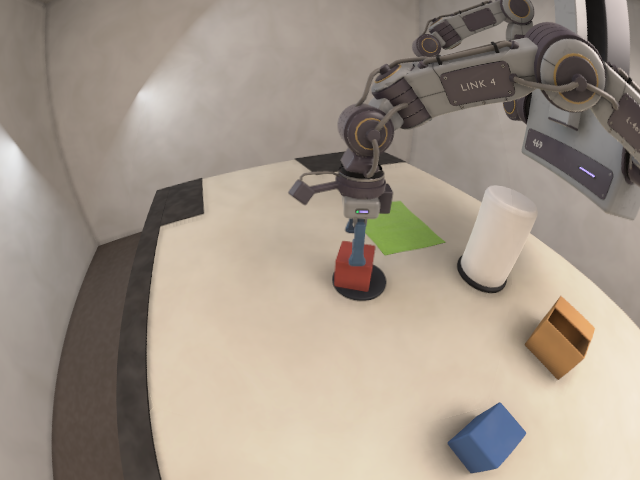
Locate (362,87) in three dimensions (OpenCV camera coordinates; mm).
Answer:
(439, -1574, 2181)

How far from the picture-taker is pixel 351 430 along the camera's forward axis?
23.1 cm

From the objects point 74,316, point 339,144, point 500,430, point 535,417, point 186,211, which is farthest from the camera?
point 339,144

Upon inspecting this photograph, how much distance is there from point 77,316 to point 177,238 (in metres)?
1.59

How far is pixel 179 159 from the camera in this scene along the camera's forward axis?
1831 mm

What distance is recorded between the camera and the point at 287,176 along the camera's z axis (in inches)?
34.01

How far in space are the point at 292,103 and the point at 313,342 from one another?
219.2cm

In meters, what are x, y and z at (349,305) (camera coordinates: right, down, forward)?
(0.049, 0.108, 0.396)

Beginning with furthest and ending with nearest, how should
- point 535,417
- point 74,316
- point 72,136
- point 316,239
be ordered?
point 72,136 > point 74,316 > point 316,239 > point 535,417

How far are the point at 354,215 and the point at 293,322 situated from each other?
0.19m

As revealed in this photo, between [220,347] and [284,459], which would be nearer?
[284,459]

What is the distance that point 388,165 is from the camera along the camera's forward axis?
38.14 inches

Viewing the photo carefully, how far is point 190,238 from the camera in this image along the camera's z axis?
557 millimetres

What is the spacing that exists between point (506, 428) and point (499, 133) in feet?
8.08

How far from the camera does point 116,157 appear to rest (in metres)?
1.52

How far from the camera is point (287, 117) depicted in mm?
2067

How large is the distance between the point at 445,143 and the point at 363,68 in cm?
121.1

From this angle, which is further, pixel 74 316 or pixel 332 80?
pixel 332 80

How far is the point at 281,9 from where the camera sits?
1.44 metres

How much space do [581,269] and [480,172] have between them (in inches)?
54.87

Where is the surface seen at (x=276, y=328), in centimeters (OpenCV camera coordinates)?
(-6.7, 13.6, 35.9)

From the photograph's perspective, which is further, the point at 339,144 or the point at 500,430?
the point at 339,144

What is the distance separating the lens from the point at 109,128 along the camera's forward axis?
1364 millimetres
